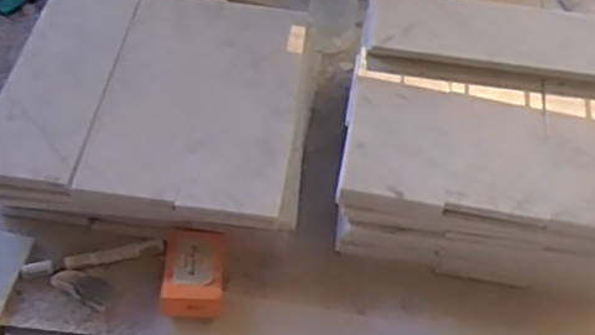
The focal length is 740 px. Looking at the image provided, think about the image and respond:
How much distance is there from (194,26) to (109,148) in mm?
210

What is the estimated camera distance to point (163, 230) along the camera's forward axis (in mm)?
812

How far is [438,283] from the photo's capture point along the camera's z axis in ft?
2.644

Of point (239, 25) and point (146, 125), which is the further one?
point (239, 25)

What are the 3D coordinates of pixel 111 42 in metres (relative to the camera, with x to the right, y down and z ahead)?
(-0.208, -0.140, 0.841)

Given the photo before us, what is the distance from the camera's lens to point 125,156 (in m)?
0.763

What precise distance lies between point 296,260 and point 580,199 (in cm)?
30.6

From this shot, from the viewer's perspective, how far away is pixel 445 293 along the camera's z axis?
0.800 meters

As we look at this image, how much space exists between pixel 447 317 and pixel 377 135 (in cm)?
20.8

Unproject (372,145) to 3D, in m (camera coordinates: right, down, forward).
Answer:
(0.077, -0.023, 0.749)

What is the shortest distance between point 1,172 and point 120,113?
130 mm

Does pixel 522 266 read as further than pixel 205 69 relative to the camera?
No

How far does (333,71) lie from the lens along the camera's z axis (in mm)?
1008

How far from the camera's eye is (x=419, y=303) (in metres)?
0.793

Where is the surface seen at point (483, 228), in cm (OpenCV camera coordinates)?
(18.3, 6.0, 72.4)

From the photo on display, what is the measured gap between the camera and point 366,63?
0.817 meters

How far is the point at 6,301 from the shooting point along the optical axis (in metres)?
0.766

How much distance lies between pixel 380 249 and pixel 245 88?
236mm

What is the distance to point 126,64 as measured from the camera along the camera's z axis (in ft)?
2.715

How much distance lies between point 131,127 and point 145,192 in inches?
3.31
